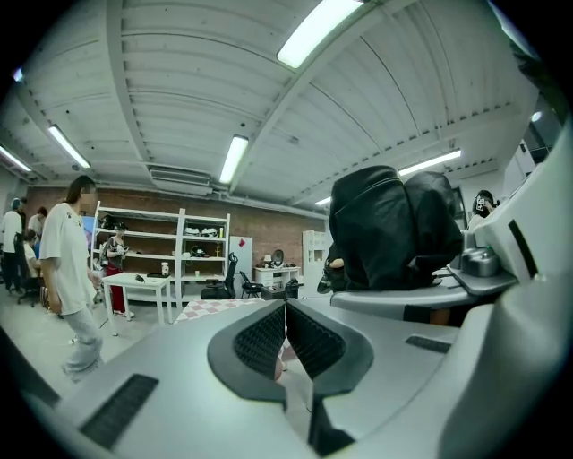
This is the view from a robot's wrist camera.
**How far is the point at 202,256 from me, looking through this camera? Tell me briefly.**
The camera is separated from the point at 202,256 by 262.5cm.

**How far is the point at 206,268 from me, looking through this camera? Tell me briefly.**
The camera is separated from the point at 206,268 by 312.6cm.

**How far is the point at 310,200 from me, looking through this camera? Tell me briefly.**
The camera is separated from the point at 310,200 by 452.3cm.

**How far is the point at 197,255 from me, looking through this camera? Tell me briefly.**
The camera is separated from the point at 197,255 by 256.6cm.

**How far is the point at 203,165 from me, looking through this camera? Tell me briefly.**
The camera is separated from the point at 203,165 by 247.6cm.

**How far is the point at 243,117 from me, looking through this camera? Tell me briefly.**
The camera is separated from the point at 243,117 by 151.9cm.

